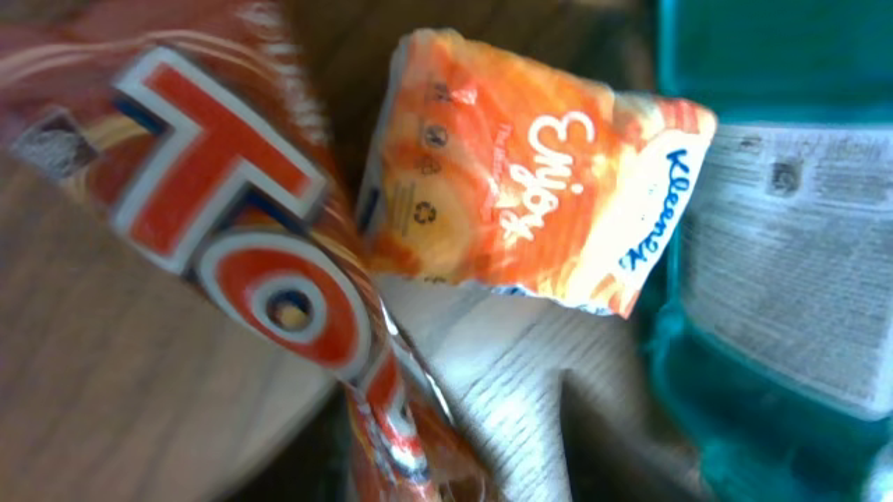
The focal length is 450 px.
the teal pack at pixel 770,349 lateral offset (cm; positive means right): 7.7
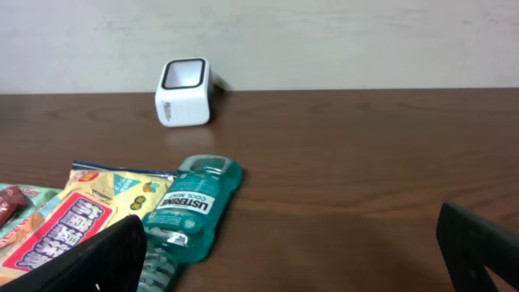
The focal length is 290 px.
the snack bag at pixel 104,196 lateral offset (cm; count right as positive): -18.8
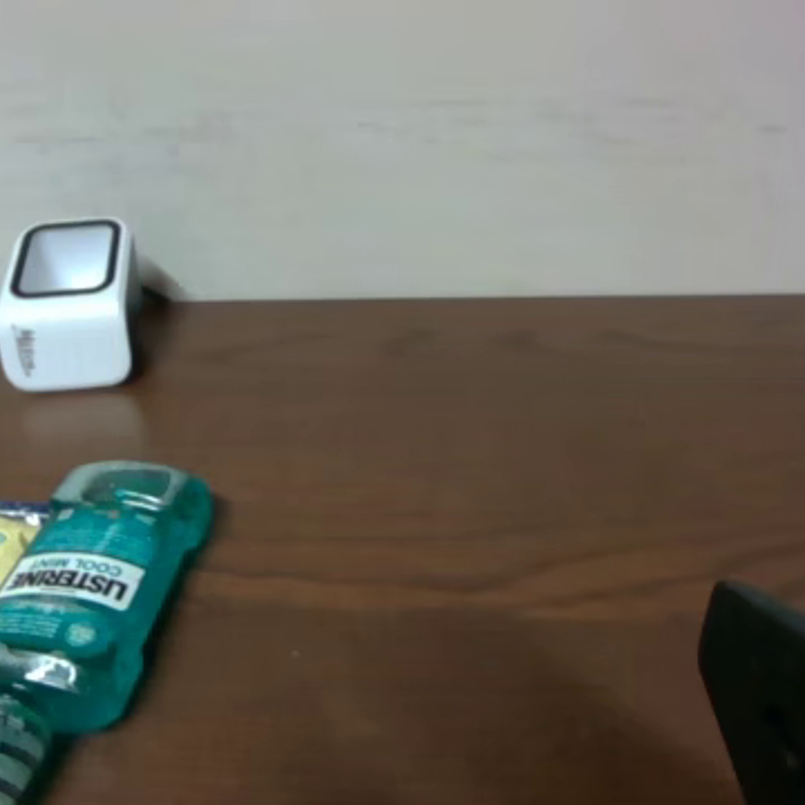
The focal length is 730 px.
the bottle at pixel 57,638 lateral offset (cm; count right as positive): -9.4
